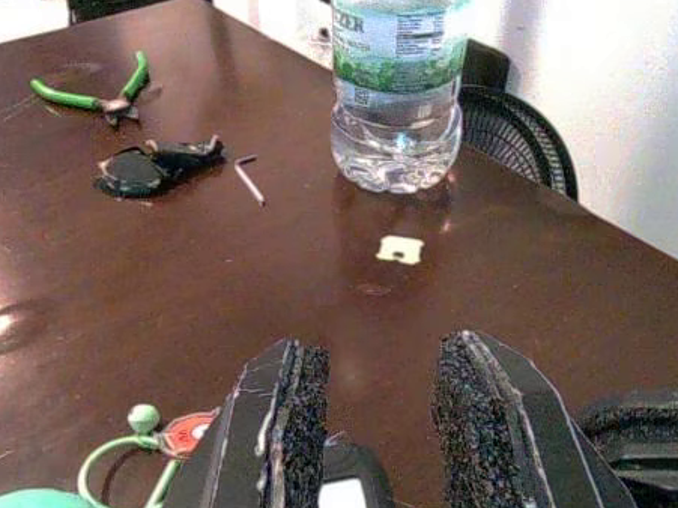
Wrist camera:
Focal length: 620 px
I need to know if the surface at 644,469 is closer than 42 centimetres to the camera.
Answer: Yes.
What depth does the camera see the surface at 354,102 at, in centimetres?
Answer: 34.9
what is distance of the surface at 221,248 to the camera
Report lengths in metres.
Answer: 0.341
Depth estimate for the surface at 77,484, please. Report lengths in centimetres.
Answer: 22.7
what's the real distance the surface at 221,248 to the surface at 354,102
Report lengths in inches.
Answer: 4.3
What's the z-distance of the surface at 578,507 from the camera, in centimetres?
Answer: 6.6
